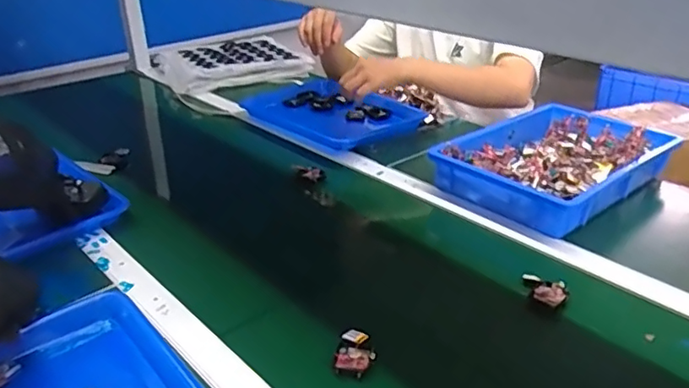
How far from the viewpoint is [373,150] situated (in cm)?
101.4

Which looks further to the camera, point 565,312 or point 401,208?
point 401,208

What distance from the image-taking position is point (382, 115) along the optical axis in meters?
1.119

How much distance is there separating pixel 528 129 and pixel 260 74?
0.633 metres

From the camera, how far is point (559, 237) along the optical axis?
0.742 meters

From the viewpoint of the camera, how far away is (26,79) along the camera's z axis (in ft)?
5.824

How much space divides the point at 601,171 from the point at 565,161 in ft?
0.174

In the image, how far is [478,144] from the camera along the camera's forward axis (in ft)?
3.032

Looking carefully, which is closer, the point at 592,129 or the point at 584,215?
the point at 584,215

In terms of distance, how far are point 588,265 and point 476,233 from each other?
15.0cm

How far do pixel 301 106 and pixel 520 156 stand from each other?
0.461m

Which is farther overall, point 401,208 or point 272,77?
point 272,77

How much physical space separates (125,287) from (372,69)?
1.751 ft

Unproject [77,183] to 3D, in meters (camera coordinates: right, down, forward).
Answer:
(-0.372, -0.014, 0.797)

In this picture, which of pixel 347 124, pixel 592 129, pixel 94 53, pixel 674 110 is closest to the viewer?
pixel 592 129

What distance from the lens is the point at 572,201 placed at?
74.5 cm

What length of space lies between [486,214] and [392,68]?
313 millimetres

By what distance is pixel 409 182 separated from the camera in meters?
0.912

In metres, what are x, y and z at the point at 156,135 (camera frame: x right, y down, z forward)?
(-0.488, -0.151, 1.489)

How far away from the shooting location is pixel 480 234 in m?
0.784

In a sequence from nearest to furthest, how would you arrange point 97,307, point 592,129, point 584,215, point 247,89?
point 97,307 → point 584,215 → point 592,129 → point 247,89

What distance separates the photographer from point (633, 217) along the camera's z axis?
0.859 metres

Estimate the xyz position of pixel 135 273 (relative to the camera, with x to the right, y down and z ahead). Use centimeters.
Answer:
(-25.7, 9.8, 70.5)
